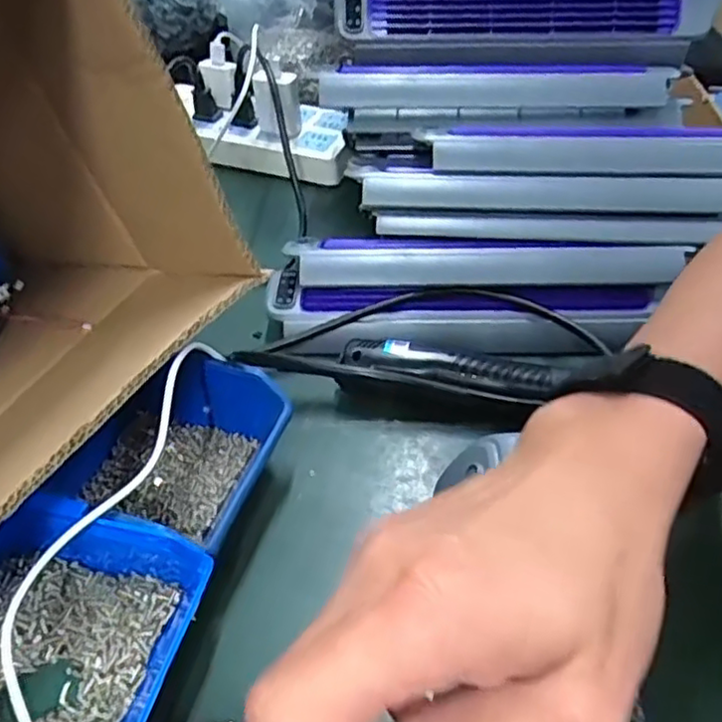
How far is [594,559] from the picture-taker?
0.177m

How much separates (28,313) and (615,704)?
437 mm

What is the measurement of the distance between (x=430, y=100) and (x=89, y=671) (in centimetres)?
45.9

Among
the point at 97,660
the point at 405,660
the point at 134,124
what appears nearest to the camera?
the point at 405,660

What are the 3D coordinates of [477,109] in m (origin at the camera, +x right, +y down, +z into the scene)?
(0.097, -0.207, 0.545)

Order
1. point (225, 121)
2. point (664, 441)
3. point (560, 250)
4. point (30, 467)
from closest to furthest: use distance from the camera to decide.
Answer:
point (664, 441) → point (30, 467) → point (560, 250) → point (225, 121)

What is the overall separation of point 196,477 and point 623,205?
0.354 meters

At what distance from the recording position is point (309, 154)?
2.101 feet

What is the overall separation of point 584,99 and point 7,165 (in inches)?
17.46

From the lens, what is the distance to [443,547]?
17.2 centimetres

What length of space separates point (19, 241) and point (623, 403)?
1.561ft

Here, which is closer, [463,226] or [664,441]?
[664,441]

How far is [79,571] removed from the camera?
350 millimetres

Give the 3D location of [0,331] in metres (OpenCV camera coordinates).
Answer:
(-0.240, -0.020, 0.457)

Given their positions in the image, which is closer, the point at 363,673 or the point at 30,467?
the point at 363,673

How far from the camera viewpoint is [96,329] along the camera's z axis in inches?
17.05

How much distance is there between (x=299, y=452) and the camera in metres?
0.428

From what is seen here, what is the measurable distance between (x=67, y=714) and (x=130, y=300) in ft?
0.786

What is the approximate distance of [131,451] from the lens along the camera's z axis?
1.380 ft

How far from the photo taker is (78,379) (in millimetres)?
418

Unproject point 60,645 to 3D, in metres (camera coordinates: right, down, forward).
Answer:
(-0.145, 0.138, 0.330)

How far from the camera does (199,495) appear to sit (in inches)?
15.49

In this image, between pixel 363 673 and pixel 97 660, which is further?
pixel 97 660
